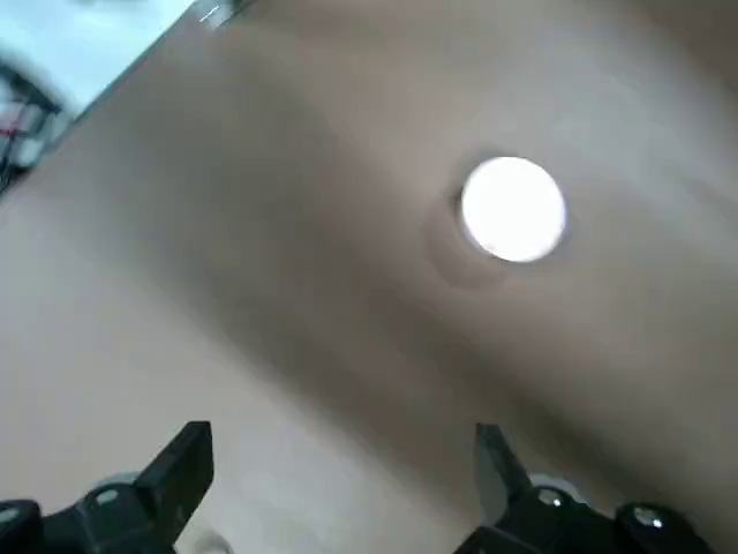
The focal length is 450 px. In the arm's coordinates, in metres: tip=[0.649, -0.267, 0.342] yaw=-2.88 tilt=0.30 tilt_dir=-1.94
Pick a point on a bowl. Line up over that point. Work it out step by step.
Bowl: pixel (512, 209)
Spot straight below the gripper: (313, 364)
Gap right in the picture ≈ 0.230 m
Gap up in the picture ≈ 0.180 m
Picture right, in the arm's axes = (cos(yaw), sin(yaw)) = (cos(-2.88), sin(-2.88)) = (-0.966, -0.259)
Picture up, in the arm's axes = (-sin(yaw), cos(yaw)) = (0.259, -0.966)
Move = gap right × picture right + gap up × picture up = 0.230 × (-0.966, -0.259) + 0.180 × (0.259, -0.966) = (-0.176, -0.233) m
Goal = tip + move = (0.649, -0.267) + (-0.176, -0.233) = (0.473, -0.500) m
Length of the move = √((-0.176)² + (-0.233)²) = 0.292 m
Lined up to begin with (within 0.02 m)? 0.292 ≥ 0.02, so no
